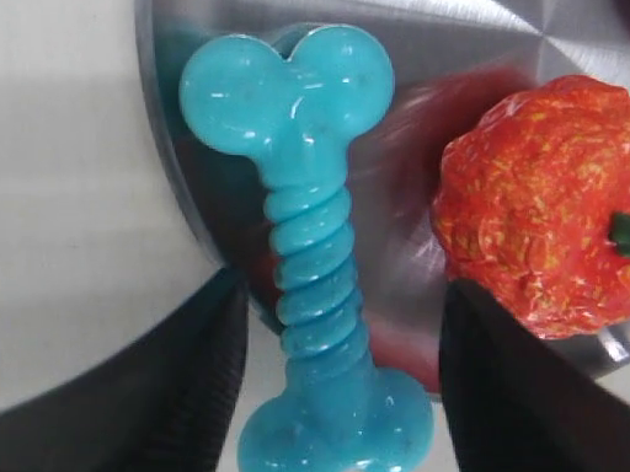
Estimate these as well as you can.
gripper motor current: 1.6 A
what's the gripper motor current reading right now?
the gripper motor current is 1.6 A.

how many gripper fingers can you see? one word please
two

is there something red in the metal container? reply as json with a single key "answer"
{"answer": "yes"}

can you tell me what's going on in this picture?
a shiny blue bone-shaped toy with a twisted middle is lying partly over the edge of a metal dish or bowl. next to it in the dish is a bumpy red round thing with a bit of green on it. two dark, blurry gripper fingers poke in from the bottom, on either side of the toy.

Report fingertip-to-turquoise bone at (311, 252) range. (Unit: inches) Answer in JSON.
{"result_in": 1.8}

